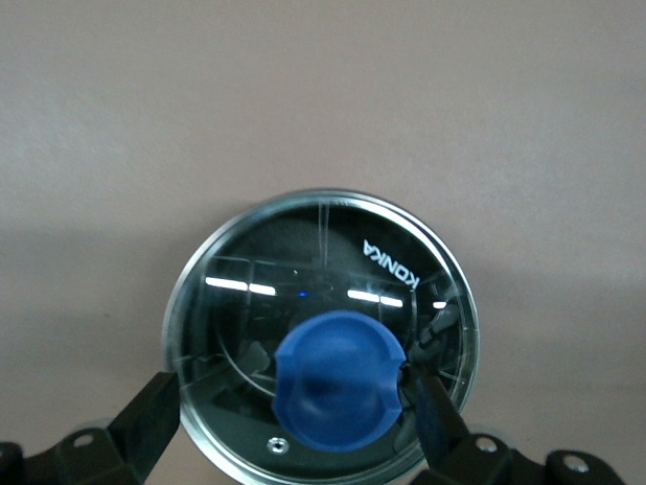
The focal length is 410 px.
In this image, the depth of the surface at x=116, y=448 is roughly 11 centimetres.
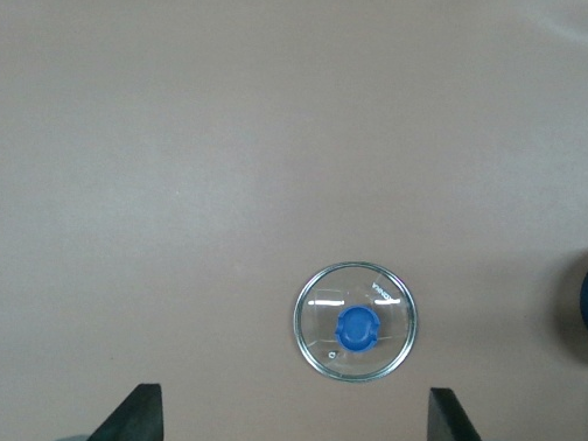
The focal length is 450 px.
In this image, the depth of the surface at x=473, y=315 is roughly 62 centimetres.
